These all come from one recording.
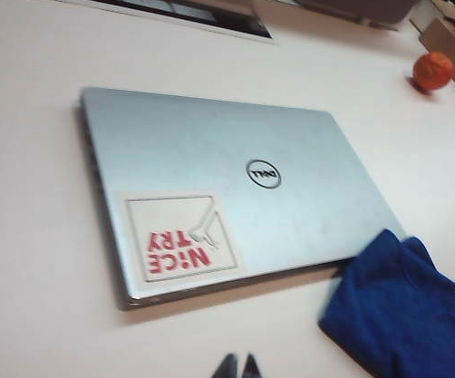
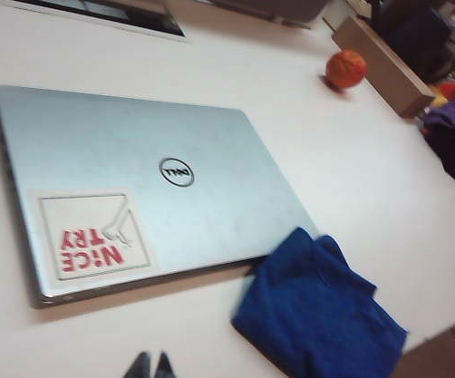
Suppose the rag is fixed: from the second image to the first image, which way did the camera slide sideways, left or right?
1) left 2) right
1)
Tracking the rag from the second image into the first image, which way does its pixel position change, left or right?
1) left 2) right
2)
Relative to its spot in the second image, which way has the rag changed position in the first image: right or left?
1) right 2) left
1)
